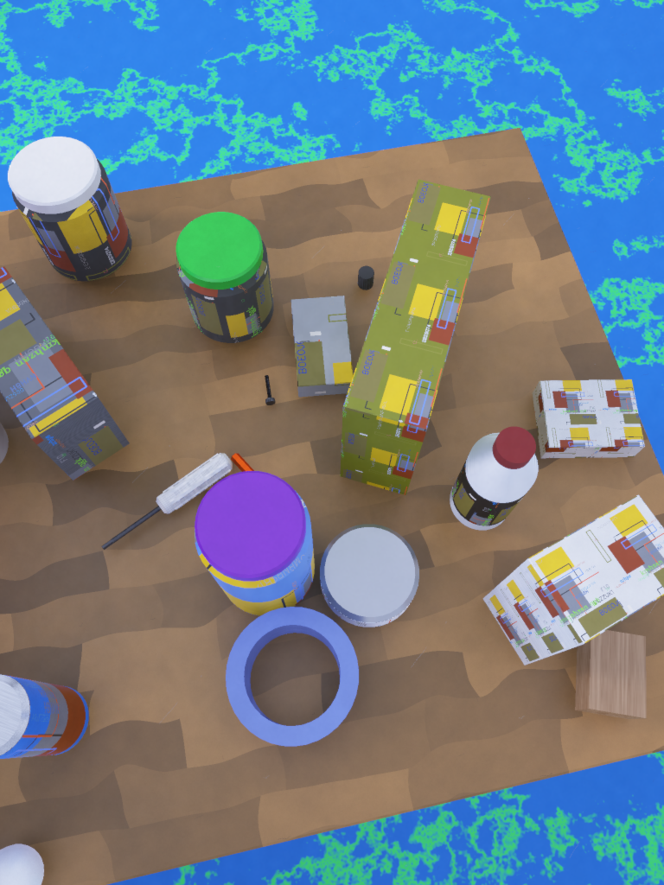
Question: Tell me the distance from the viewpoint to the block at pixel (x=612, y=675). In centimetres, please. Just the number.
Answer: 57.4

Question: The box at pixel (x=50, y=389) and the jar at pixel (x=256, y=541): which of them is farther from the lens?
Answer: box

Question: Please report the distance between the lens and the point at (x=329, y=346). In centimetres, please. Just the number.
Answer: 70.0

